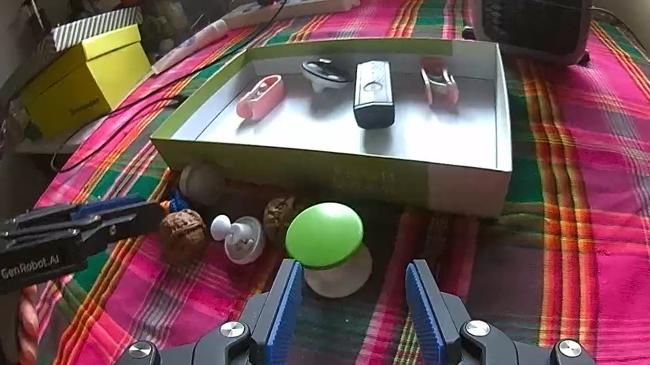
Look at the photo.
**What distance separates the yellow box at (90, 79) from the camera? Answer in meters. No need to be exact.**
0.35 meters

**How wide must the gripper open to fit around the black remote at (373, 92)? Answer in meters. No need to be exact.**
0.03 meters

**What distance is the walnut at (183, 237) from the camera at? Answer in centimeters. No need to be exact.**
16 centimeters

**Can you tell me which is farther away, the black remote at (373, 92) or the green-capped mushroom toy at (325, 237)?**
The black remote

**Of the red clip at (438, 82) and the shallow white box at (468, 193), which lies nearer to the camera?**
The shallow white box

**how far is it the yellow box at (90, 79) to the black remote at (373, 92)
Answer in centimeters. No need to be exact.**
45 centimeters

